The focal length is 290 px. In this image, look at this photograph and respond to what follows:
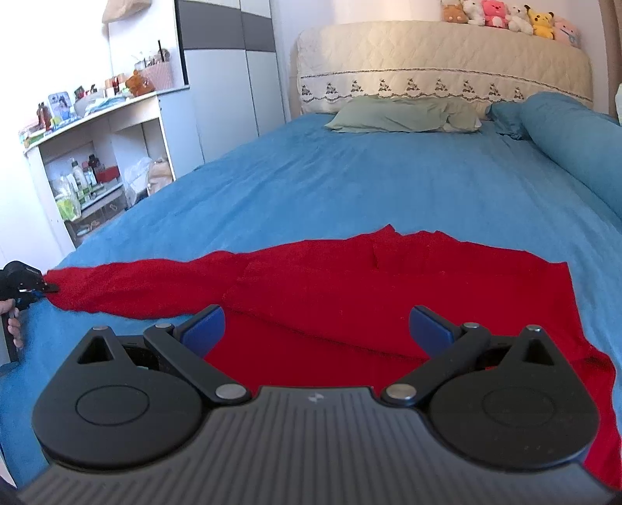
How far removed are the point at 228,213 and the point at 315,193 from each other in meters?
0.172

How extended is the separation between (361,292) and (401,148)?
652 millimetres

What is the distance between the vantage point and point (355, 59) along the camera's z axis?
1.342m

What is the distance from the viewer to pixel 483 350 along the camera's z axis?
7.3 cm

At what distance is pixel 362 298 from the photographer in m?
0.289

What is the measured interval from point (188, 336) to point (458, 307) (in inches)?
9.82

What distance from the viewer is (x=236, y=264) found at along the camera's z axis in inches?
14.56

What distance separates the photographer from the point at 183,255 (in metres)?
0.407

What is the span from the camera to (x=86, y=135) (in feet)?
3.085

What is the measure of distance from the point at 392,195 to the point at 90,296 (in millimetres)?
534

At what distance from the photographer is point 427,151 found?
0.778m

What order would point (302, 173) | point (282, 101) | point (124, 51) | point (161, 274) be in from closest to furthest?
point (161, 274) < point (302, 173) < point (124, 51) < point (282, 101)

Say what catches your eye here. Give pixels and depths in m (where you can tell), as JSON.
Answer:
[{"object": "blue bolster", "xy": [575, 143]}, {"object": "cream quilted headboard", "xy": [443, 58], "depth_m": 1.154}, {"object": "wide bed", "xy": [350, 186], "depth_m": 0.578}, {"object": "white open shelf", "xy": [97, 155], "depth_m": 1.017}, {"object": "pale green pillow", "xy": [404, 115], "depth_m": 1.053}]

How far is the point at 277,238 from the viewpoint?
42.4cm

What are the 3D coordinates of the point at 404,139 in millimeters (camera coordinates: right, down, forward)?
(317, -372, 936)

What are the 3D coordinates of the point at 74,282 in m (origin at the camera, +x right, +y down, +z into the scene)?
(-0.403, 0.064, 0.361)

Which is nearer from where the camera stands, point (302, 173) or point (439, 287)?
point (439, 287)
